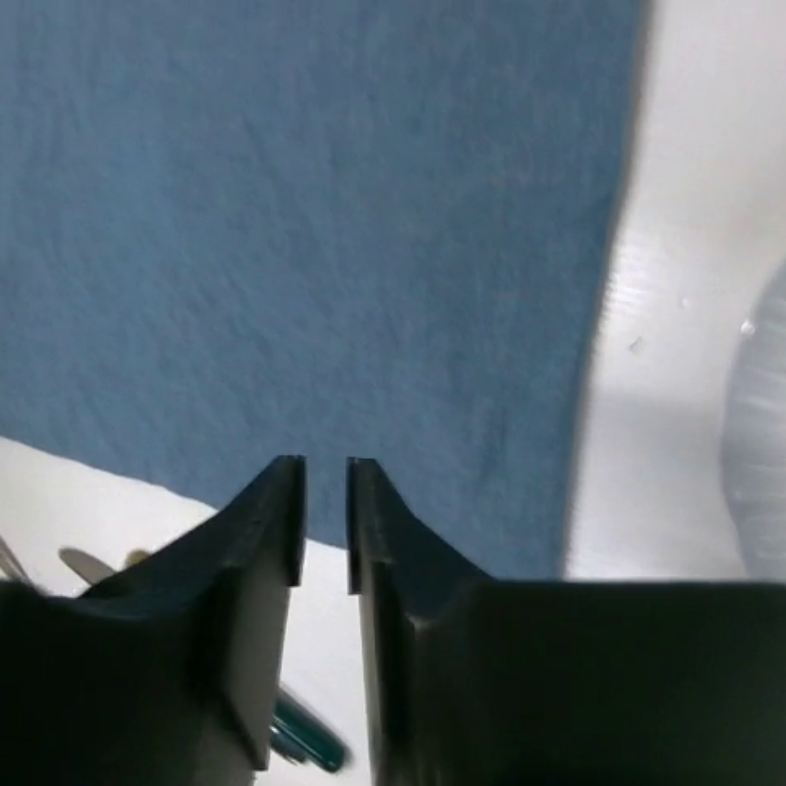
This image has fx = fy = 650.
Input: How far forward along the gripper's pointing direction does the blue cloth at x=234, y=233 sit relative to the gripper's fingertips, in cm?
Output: Looks like 18.8 cm.
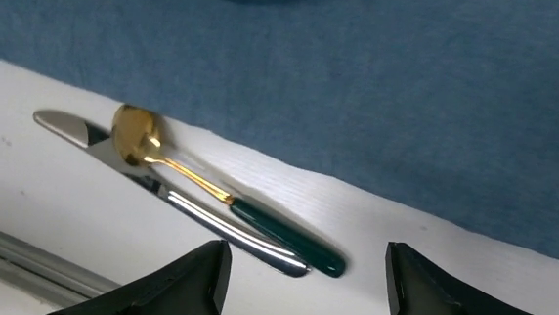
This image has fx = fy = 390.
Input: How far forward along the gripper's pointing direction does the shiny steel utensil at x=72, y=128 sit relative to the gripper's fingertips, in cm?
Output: Looks like 12.7 cm.
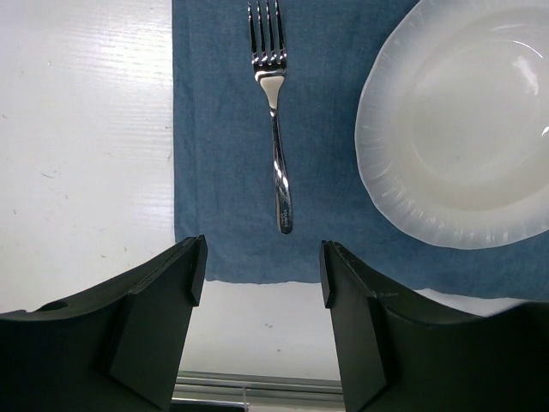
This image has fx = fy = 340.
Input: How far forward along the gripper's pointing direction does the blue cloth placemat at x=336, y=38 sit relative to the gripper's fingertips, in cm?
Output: Looks like 17.5 cm.
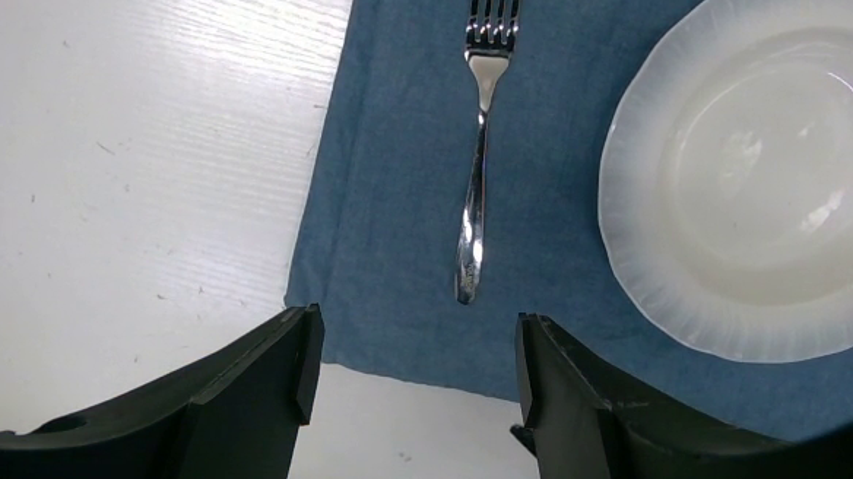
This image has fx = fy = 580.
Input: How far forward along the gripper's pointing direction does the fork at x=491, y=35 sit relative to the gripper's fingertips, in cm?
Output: Looks like 19.9 cm.
